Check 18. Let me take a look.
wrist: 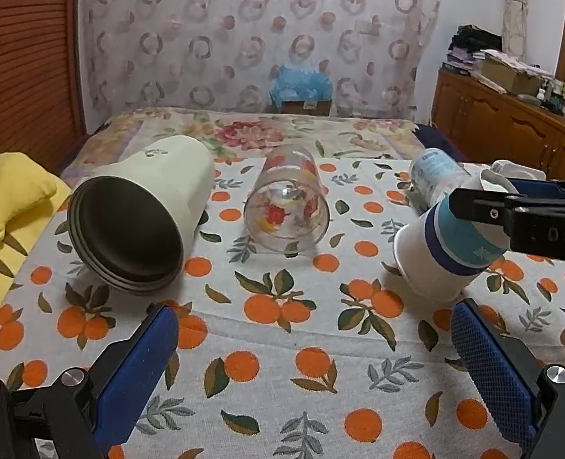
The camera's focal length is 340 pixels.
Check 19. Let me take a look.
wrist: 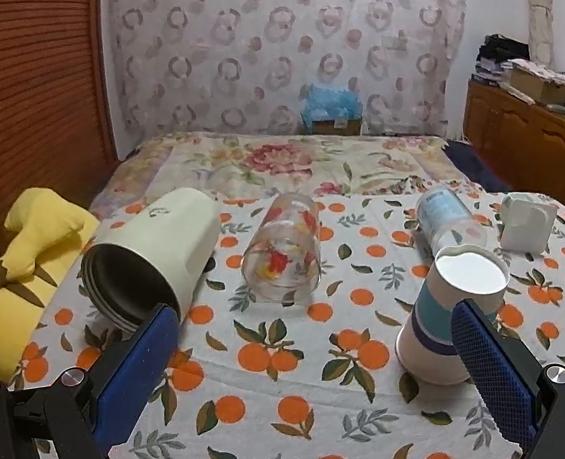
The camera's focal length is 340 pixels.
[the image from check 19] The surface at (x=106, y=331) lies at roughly 26.1 centimetres from the camera.
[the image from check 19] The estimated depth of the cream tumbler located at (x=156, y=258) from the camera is 22.1 centimetres.
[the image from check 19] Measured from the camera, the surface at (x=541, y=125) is 130.9 centimetres away.
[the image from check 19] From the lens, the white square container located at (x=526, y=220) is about 31.4 centimetres away.
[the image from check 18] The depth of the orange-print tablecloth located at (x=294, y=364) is 19.4 centimetres.
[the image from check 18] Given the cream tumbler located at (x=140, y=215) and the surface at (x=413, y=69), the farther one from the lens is the surface at (x=413, y=69).
